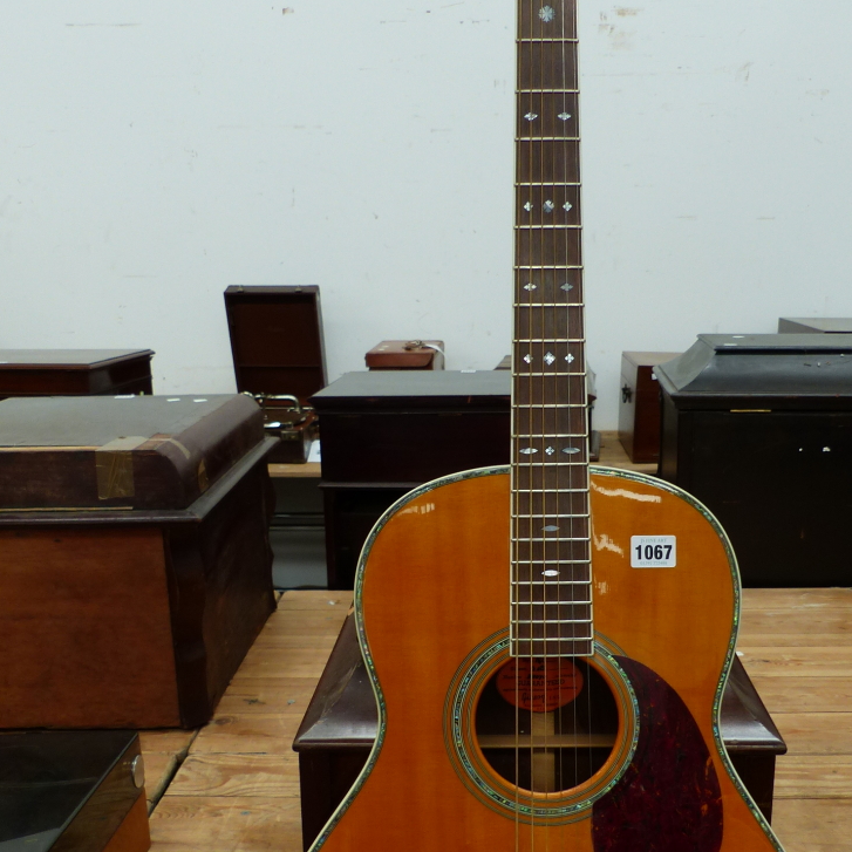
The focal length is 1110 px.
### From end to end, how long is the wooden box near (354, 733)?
~16.2 inches

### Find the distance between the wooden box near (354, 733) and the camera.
~36.2 inches

